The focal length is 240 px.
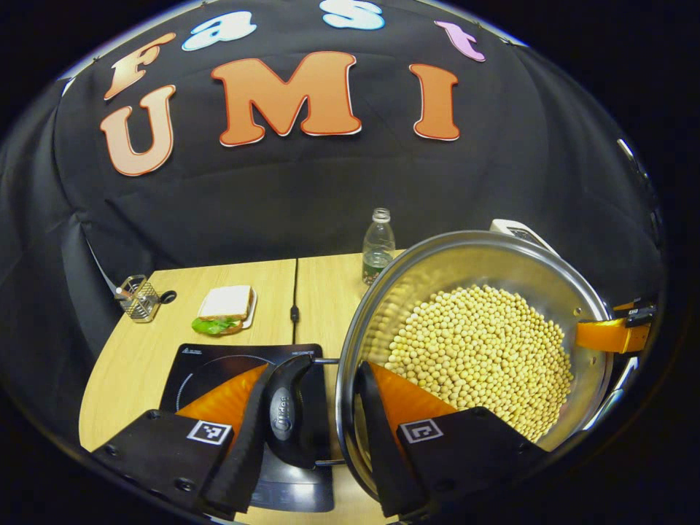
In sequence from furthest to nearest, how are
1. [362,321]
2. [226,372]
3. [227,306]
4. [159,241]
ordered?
1. [159,241]
2. [227,306]
3. [226,372]
4. [362,321]

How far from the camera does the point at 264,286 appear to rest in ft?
1.714

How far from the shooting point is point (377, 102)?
39.1cm

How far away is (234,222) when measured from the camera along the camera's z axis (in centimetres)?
57.6

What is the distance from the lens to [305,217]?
60.1 centimetres

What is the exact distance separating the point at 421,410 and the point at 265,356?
0.964 feet

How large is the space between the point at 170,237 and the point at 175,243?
30 mm

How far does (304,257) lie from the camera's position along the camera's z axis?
681 mm

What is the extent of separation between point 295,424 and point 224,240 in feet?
2.122

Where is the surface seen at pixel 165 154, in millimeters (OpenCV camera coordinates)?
(-460, -330, 397)

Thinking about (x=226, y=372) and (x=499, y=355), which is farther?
(x=226, y=372)

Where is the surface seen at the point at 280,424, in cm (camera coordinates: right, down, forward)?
(-2.8, 8.6, 8.0)

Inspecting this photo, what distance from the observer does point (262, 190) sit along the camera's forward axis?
1.747 feet

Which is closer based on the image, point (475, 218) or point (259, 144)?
point (259, 144)

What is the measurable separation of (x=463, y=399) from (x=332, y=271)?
0.467 meters

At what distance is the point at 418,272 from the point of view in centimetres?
18.0

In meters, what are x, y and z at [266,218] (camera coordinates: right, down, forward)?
(-0.221, -0.136, 0.585)

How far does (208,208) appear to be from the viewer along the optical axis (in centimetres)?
53.6

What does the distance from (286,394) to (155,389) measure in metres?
0.384

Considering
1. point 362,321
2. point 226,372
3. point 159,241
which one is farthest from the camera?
point 159,241

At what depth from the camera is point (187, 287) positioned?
50.3 cm

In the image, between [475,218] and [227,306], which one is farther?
[475,218]

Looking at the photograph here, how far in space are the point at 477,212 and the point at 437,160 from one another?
0.241 m
